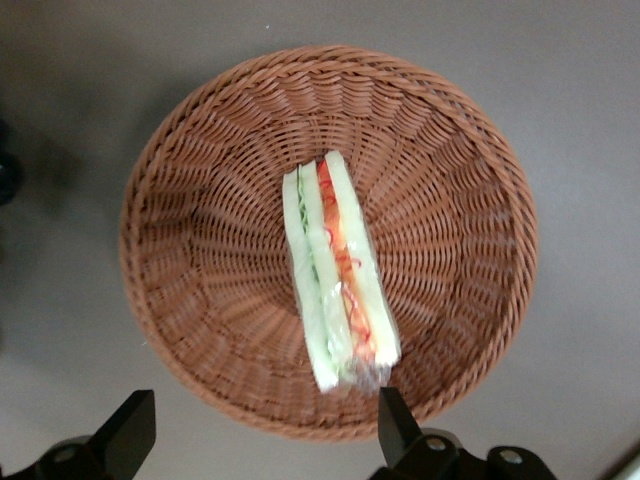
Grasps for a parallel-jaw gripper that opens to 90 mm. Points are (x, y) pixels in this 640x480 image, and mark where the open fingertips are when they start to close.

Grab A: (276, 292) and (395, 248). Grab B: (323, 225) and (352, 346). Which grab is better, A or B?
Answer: A

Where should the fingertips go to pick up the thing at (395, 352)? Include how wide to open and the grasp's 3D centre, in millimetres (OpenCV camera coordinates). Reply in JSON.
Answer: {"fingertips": [[275, 305], [403, 271]], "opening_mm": 85, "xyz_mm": [10, 28, 247]}

